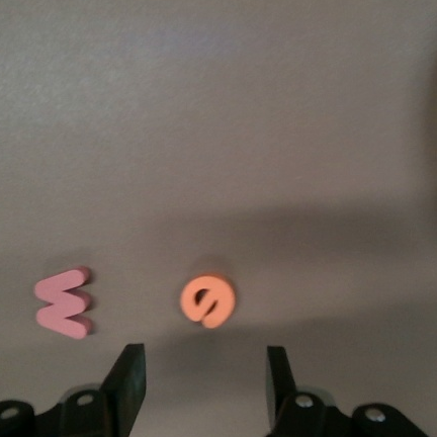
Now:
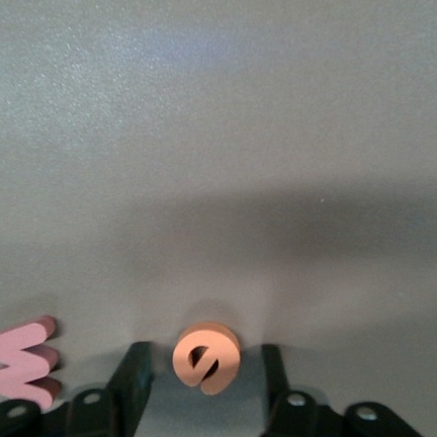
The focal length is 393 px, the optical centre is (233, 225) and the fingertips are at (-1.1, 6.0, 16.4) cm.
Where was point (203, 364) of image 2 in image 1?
[205, 303]
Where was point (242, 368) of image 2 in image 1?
[235, 309]
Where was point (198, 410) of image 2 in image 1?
[200, 346]
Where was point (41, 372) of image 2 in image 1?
[78, 310]
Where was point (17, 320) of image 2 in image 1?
[59, 268]
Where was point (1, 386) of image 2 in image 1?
[46, 320]
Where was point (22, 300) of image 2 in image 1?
[64, 252]
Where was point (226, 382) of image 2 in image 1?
[222, 318]
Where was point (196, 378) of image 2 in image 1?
[199, 315]
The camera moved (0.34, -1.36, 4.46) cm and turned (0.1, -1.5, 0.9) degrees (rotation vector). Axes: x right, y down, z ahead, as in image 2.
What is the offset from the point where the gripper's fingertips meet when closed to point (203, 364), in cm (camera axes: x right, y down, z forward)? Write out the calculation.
Match in image 1: (205, 303)
Lens distortion: small
With the camera's turn undone = (205, 303) rotated by (-0.1, 1.5, -0.9) degrees = (217, 304)
Disparity in y = 304 − 364 = -60 px
Pixels from centre = 304 − 225 = 79 px
Depth = (focal length × move down − pixels from centre × move ahead) ÷ disparity = (393 × (-1.36) − 79 × 4.46) ÷ (-60) = (-534.48 − 352.34) ÷ (-60) = -886.82 ÷ (-60) = 14.8 cm
Right of the camera = (x − centre x) × depth ÷ focal length = (203 − 233) × 14.8 ÷ 393 = -1.1 cm
Down from the camera = (y − centre y) × depth ÷ focal length = (364 − 225) × 14.8 ÷ 393 = 5.2 cm
Offset = (right, down, depth) − fingertips = (-1.1, 5.2, 14.8) − (-1.1, 6.0, 16.4) = (0.0, -0.8, -1.6) cm
Between the fingers? yes
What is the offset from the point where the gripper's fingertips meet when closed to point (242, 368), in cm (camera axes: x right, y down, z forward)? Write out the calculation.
Match in image 1: (235, 309)
Lens distortion: small
With the camera's turn undone = (235, 309) rotated by (-0.1, 1.5, -0.9) degrees = (247, 310)
Disparity in y = 310 − 368 = -58 px
Pixels from centre = 310 − 225 = 85 px
Depth = (focal length × move down − pixels from centre × move ahead) ÷ disparity = (393 × (-1.36) − 85 × 4.46) ÷ (-58) = (-534.48 − 379.1) ÷ (-58) = -913.58 ÷ (-58) = 15.8 cm
Right of the camera = (x − centre x) × depth ÷ focal length = (242 − 233) × 15.8 ÷ 393 = 0.4 cm
Down from the camera = (y − centre y) × depth ÷ focal length = (368 − 225) × 15.8 ÷ 393 = 5.7 cm
Offset = (right, down, depth) − fingertips = (0.4, 5.7, 15.8) − (-1.1, 6.0, 16.4) = (1.5, -0.3, -0.6) cm
Between the fingers? yes
